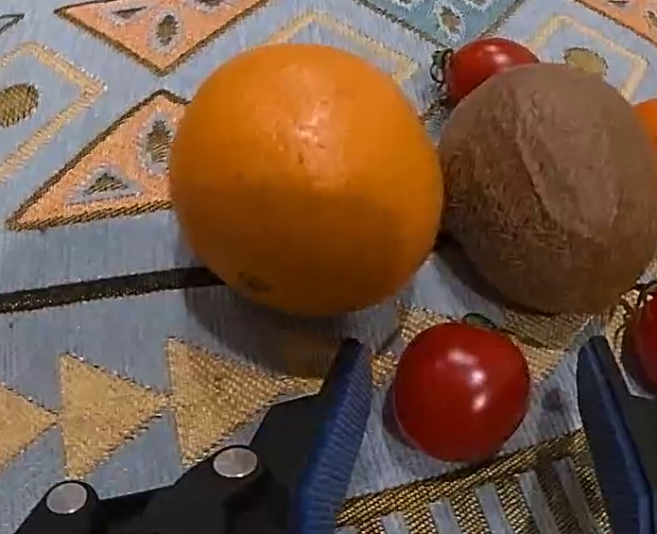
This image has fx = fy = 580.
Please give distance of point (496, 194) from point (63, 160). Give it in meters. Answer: Close to 0.116m.
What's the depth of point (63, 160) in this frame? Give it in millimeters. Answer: 150mm.
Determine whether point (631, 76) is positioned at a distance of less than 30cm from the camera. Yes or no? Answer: Yes
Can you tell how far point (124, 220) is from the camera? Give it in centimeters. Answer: About 14.3cm.
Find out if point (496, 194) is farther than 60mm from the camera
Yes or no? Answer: Yes
